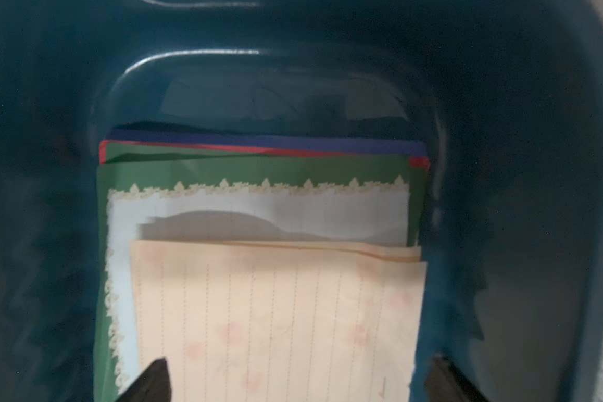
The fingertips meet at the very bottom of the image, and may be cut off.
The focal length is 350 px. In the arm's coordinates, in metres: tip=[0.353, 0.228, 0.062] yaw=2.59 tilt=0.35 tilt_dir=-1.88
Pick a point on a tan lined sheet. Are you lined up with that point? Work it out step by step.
Tan lined sheet: at (283, 347)
Spot straight below the gripper: (312, 323)
Error right in the image ~ -0.011 m
Error up in the image ~ -0.009 m
Image right, in the arm's axes = (cos(yaw), sin(yaw)) = (cos(2.59), sin(2.59)) = (-0.852, 0.524)
Image up, in the arm's axes = (-sin(yaw), cos(yaw)) = (-0.524, -0.852)
Move = error right * image right + error up * image up = -0.011 * (-0.852, 0.524) + (-0.009) * (-0.524, -0.852) = (0.014, 0.002) m
New position = tip + move = (0.353, 0.228) + (0.014, 0.002) = (0.367, 0.230) m
Distance to move = sqrt(0.014**2 + 0.002**2) = 0.014 m
Lined up (within 0.02 m)? 0.014 < 0.02, so yes
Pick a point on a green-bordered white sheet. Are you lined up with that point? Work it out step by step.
Green-bordered white sheet: at (256, 204)
Spot straight below the gripper: (312, 323)
Error right in the image ~ -0.020 m
Error up in the image ~ 0.040 m
Image right, in the arm's axes = (cos(yaw), sin(yaw)) = (cos(2.59), sin(2.59)) = (-0.852, 0.524)
Image up, in the arm's axes = (-sin(yaw), cos(yaw)) = (-0.524, -0.852)
Move = error right * image right + error up * image up = -0.020 * (-0.852, 0.524) + 0.040 * (-0.524, -0.852) = (-0.004, -0.045) m
New position = tip + move = (0.353, 0.228) + (-0.004, -0.045) = (0.349, 0.183) m
Distance to move = sqrt((-0.004)**2 + (-0.045)**2) = 0.045 m
Lined up (within 0.02 m)? 0.045 >= 0.02, so no
